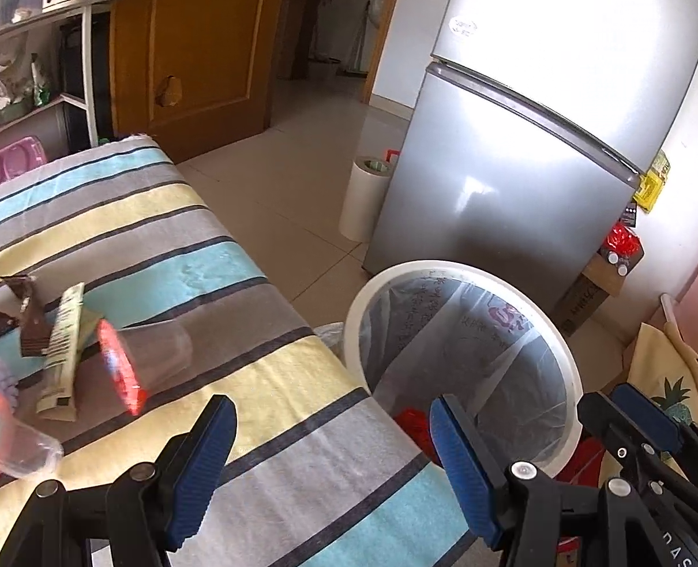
Operator: Could you tell me how far apart the spot at pixel x=255, y=190 and the spot at pixel x=278, y=528 really are (millimeters)?
Robot: 1244
Operator: What depth would a depth sensor at the camera report for the spot at pixel x=328, y=562 (millimeters)?
Robot: 123
Operator: please estimate depth for the spot at pixel x=460, y=175
(in millimeters)
Robot: 696
Operator: i need the depth for the spot at pixel x=369, y=419
(in millimeters)
Robot: 183
